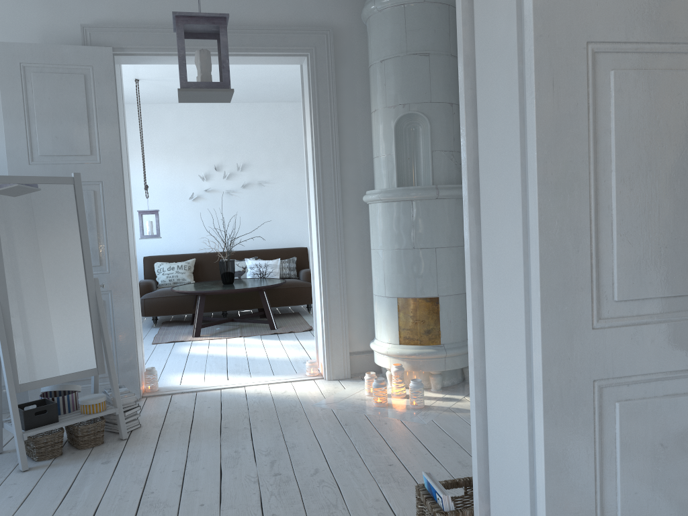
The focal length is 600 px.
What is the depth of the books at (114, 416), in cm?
348.5
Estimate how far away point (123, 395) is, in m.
3.463
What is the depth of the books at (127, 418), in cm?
348.4
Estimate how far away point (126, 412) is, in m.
3.468
